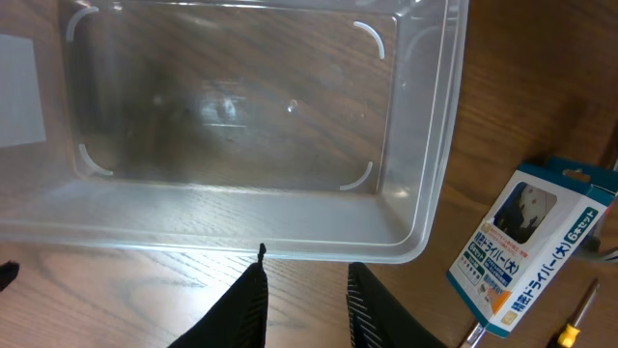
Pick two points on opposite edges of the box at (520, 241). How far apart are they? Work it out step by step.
Real size ≈ 14.8 cm
Edges: (470, 307), (582, 163)
Size in the image = sqrt((582 - 470)^2 + (307 - 163)^2) = 182 px
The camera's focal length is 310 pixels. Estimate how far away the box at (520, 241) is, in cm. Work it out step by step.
Depth = focal length * real size / size in the image = 310 * 14.8 / 182 = 25.2 cm
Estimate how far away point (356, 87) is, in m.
0.274
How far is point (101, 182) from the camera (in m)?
0.299
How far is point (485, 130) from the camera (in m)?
0.280
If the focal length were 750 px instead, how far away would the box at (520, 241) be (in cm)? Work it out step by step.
Depth = focal length * real size / size in the image = 750 * 14.8 / 182 = 61.0 cm
